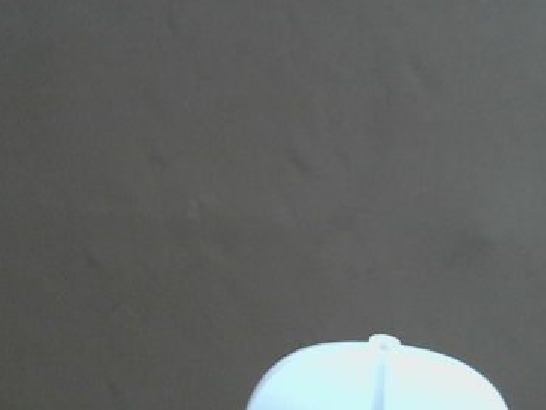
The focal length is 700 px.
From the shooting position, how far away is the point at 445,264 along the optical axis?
20.8 centimetres

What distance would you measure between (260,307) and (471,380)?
3.45 inches

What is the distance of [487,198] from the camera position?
0.21 meters

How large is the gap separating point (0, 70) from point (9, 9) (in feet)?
0.06

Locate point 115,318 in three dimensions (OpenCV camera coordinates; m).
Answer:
(-0.047, 0.034, 0.214)

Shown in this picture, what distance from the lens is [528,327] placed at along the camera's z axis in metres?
0.21

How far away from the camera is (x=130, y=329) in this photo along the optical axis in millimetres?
214

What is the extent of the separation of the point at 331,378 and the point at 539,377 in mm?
100

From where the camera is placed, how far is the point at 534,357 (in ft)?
0.68

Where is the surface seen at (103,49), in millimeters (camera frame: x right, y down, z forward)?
(-50, -46, 208)

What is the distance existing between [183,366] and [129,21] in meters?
0.10

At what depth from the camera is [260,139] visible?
0.682 feet

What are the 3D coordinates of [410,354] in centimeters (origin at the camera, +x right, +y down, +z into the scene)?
(2.7, 2.9, 13.8)

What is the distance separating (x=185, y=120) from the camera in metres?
0.21

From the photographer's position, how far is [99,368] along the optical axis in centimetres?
21.5

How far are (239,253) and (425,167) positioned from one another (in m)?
0.06

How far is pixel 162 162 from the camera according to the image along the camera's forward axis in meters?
0.21

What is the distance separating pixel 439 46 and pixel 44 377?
0.15 m
